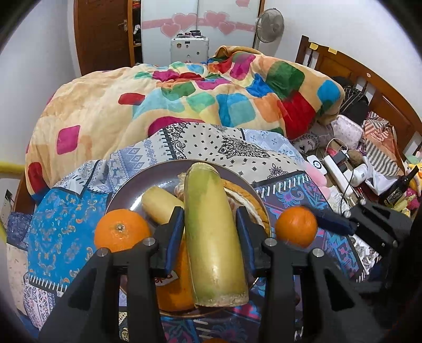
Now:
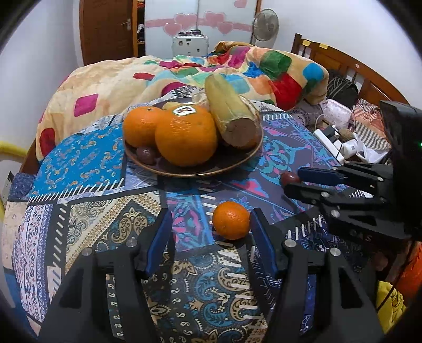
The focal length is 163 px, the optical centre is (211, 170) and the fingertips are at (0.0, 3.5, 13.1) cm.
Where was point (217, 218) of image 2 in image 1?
out of view
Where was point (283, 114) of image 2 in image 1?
[297, 177]
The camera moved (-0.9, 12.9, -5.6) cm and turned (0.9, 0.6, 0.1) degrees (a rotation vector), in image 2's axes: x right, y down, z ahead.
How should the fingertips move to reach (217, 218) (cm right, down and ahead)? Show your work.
Same point in image 1: out of view, so can't triangulate
Depth by eye ~ 12.2 cm
Right of the camera ~ 0.5 cm
Down from the camera ~ 3.8 cm
Offset = (right, down, depth) - fingertips = (0.5, 3.8, 12.2) - (0.0, 3.5, 13.1) = (0.5, 0.3, -0.9) cm
If I closed now, would that point be between the fingertips? yes
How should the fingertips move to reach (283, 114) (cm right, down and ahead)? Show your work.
Same point in image 1: (297, 177)
Lens distortion: too large to triangulate
Depth by eye ~ 29.4 cm
Right of the camera ~ 14.6 cm
Down from the camera ~ -11.3 cm
Offset = (right, down, depth) - fingertips = (14.6, -11.3, 29.4) - (0.0, 3.5, 13.1) = (14.6, -14.8, 16.3) cm
If I closed now, would that point be between the fingertips? no
